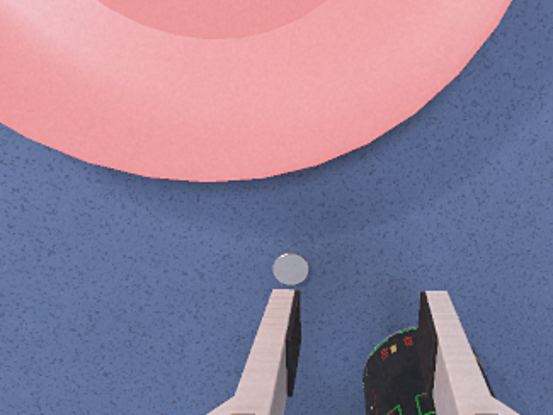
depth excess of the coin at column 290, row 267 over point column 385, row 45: 6.2cm.
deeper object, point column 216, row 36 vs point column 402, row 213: Point column 402, row 213.
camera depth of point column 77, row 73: 18.8cm.
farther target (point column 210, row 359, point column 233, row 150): Point column 210, row 359.
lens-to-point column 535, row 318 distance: 23.0cm.
